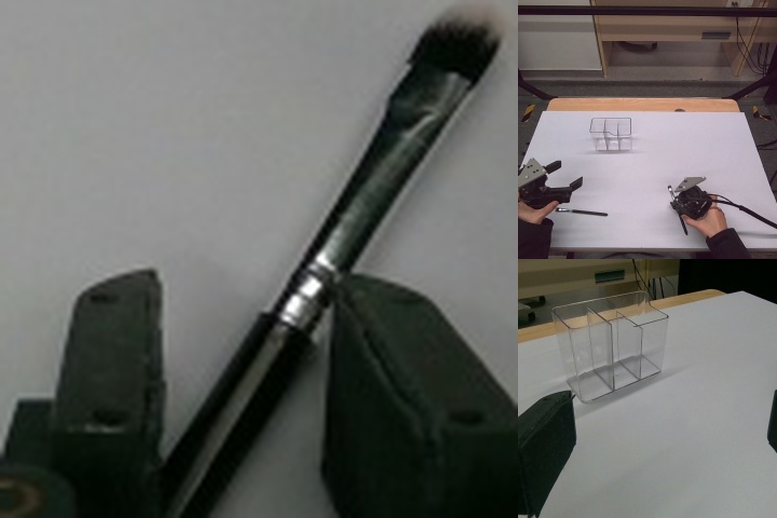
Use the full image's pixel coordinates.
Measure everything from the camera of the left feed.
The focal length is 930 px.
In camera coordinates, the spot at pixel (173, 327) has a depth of 11.6 cm.
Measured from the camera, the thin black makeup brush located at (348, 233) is 12.1 cm away.
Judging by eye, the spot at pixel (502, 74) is 13.2 cm from the camera.
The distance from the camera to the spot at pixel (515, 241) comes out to 12.4 cm.
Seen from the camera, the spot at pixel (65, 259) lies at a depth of 11.7 cm.
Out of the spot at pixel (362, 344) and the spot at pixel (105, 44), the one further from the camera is the spot at pixel (105, 44).
